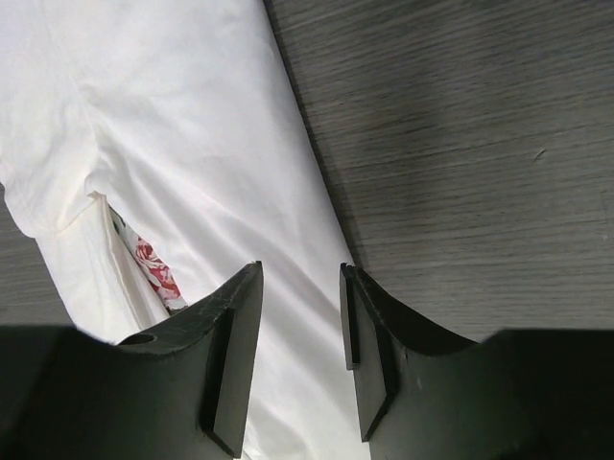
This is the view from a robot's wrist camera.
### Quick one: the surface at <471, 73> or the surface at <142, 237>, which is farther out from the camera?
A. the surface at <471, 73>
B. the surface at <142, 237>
B

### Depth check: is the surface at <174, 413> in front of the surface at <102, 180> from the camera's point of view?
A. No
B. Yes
B

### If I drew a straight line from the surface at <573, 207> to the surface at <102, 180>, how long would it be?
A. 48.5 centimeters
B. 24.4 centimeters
B

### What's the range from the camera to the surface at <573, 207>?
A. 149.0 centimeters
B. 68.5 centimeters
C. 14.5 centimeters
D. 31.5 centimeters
C

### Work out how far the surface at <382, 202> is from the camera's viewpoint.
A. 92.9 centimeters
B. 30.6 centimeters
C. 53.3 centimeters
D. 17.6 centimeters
D

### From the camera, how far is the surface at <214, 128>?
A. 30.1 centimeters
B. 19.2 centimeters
B

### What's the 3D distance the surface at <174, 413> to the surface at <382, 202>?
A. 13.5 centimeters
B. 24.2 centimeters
A

